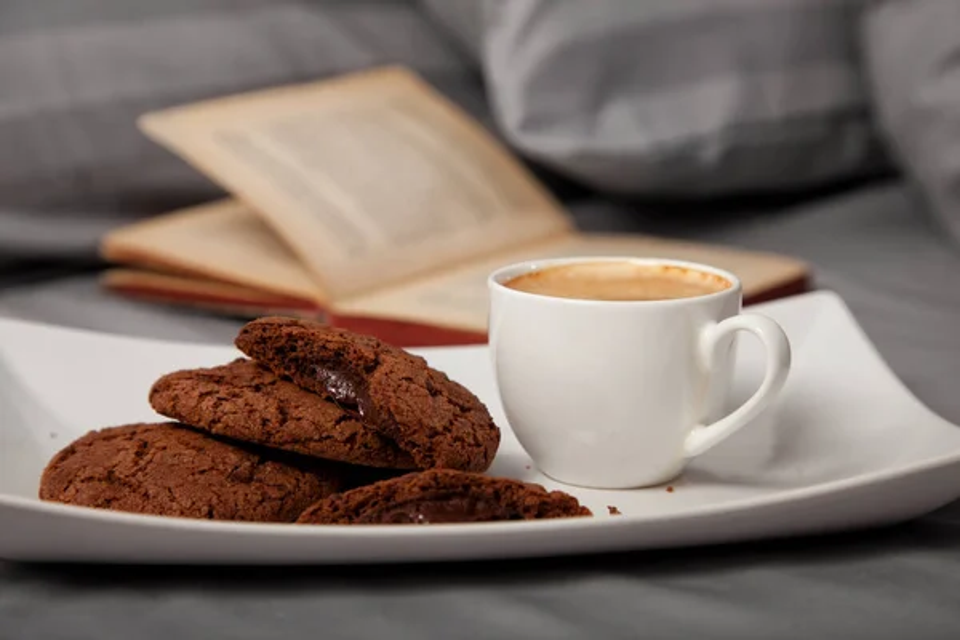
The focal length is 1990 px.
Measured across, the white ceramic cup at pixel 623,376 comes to 60 mm.
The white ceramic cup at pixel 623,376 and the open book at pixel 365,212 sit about 305 mm from each other.
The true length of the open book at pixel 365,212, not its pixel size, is 283 mm.
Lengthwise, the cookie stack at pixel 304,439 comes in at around 132 mm.
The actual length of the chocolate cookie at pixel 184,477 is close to 72 mm.
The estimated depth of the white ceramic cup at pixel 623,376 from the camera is 522 mm.
